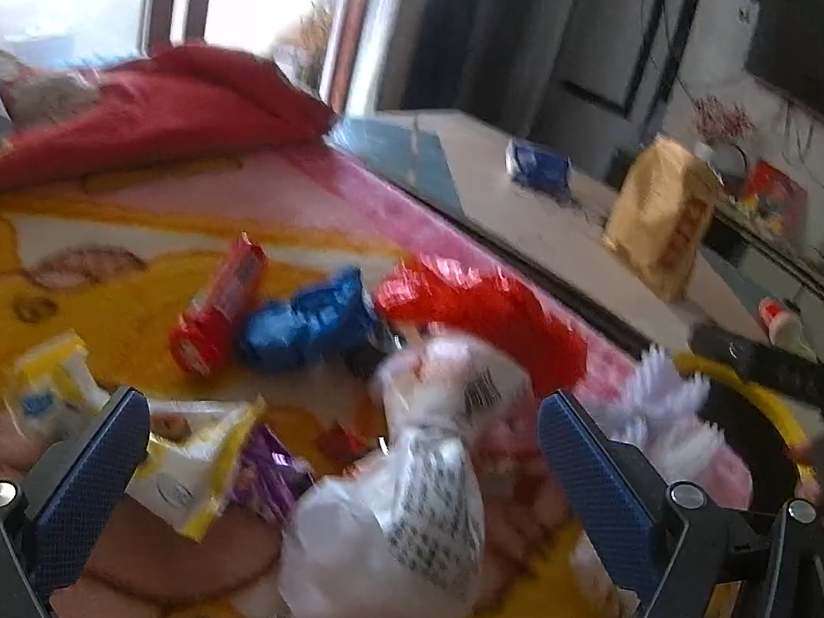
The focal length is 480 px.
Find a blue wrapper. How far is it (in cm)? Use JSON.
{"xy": [330, 317], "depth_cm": 24.5}
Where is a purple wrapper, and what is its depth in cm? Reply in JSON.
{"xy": [273, 479], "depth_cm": 18.3}
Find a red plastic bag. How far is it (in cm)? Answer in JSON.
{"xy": [494, 307], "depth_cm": 23.9}
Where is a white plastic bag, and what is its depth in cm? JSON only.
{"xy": [381, 556], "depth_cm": 11.3}
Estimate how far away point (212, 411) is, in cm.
21.1
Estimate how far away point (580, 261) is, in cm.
77.2
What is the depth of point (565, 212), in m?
0.954
